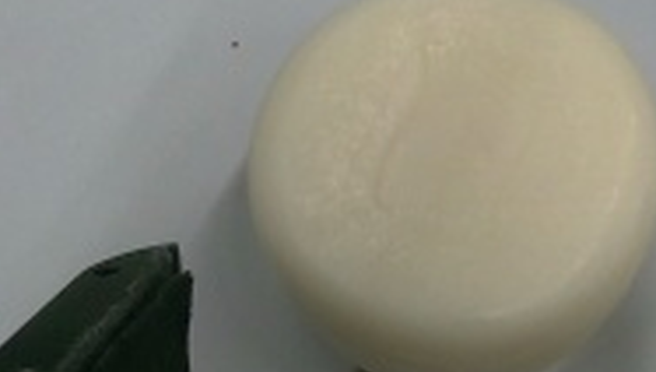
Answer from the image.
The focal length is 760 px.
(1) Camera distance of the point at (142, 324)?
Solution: Depth: 0.081 metres.
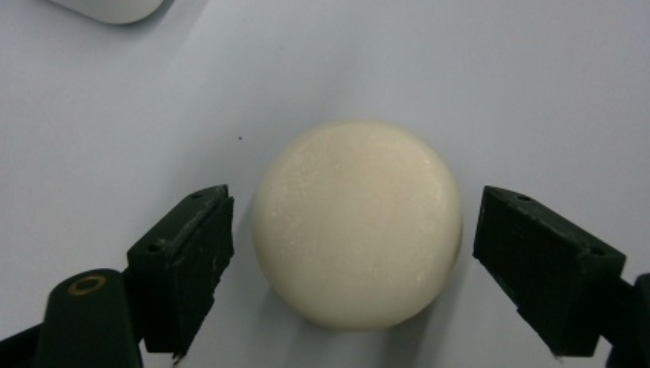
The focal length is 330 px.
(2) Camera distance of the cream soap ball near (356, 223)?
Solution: Depth: 0.095 metres.
